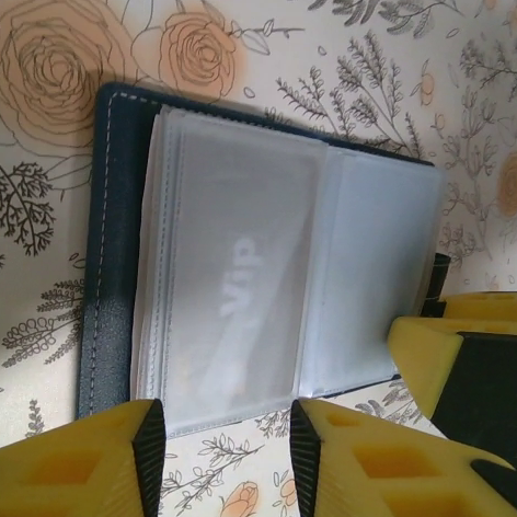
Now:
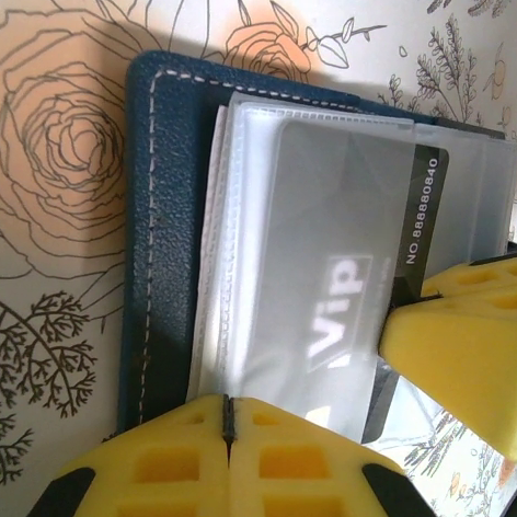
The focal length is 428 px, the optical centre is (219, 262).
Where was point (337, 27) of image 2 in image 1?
[259, 24]
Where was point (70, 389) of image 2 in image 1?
[34, 235]
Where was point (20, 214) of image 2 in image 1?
[12, 104]
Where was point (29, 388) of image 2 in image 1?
[5, 224]
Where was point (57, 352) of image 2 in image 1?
[27, 205]
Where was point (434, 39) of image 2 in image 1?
[353, 46]
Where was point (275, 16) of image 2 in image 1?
[205, 10]
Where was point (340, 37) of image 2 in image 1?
[261, 32]
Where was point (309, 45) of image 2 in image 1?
[234, 33]
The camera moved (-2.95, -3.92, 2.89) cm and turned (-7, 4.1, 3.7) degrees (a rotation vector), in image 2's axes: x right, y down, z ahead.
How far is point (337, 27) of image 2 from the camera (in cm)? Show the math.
In image 1: (259, 24)
Lens distortion: small
With the camera's turn undone = (259, 24) rotated by (7, -4.1, -3.7) degrees = (212, -50)
Shift in x = 212 - 337 = -125 px
Pixels from centre = 212 - 219 = -7 px
Depth = (focal length * move right - pixels from centre * move ahead) / shift = (428 * (-2.95) - (-7) * 2.89) / (-125) = (-1262.6 - (-20.23)) / (-125) = -1242.37 / (-125) = 9.9 cm
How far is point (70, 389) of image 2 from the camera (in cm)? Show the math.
In image 1: (34, 235)
Lens distortion: small
With the camera's turn undone = (34, 235) rotated by (7, -4.1, -3.7) degrees = (-10, 194)
Shift in y = 194 - 389 = -195 px
Pixels from centre = 194 - 262 = -68 px
Depth = (focal length * move down - pixels from centre * move ahead) / shift = (428 * (-3.92) - (-68) * 2.89) / (-195) = (-1677.76 - (-196.52)) / (-195) = -1481.24 / (-195) = 7.6 cm
